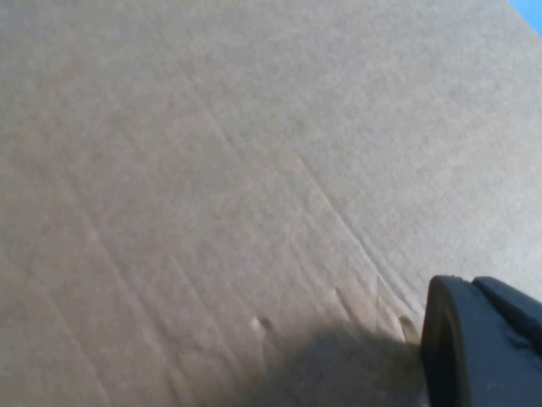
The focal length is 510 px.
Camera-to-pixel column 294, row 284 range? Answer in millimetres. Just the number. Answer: 111
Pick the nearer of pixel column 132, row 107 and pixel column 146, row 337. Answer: pixel column 146, row 337
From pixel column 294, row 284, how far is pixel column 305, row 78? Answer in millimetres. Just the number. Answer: 70
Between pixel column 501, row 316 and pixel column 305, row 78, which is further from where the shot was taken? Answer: pixel column 305, row 78
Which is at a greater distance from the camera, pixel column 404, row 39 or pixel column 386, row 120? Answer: pixel column 404, row 39
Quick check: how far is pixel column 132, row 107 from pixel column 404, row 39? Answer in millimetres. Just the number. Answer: 116
